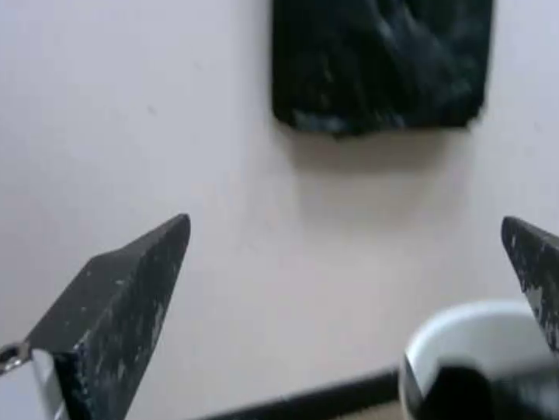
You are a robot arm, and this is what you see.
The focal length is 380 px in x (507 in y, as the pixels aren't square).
the bin at pixel (470, 328) z-depth:
38.4 cm
depth of the point at (279, 260):
58.8 cm
lens-to-point at (22, 40) distance:
45.9 cm
the point at (310, 209) observed depth:
57.8 cm
Distance (the bin at pixel (470, 328), the point at (378, 101)):
24.3 cm
